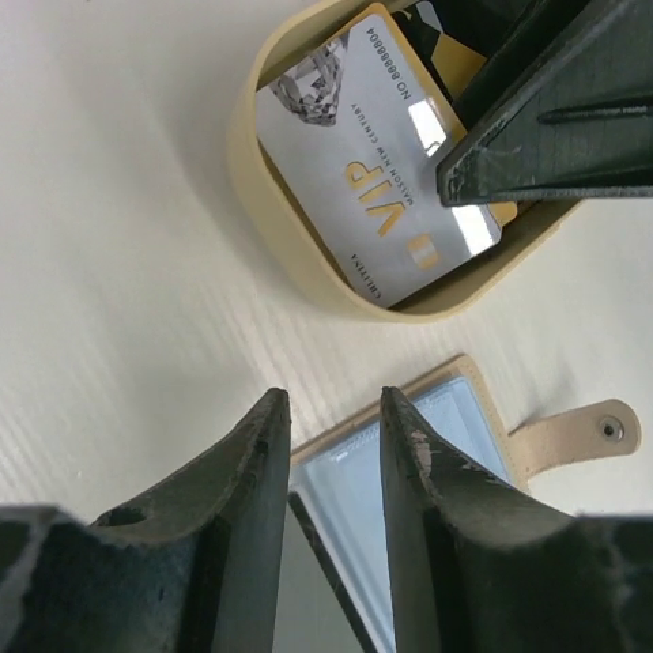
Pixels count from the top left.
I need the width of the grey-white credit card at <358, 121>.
2 in.
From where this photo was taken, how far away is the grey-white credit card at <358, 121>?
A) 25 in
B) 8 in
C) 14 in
B
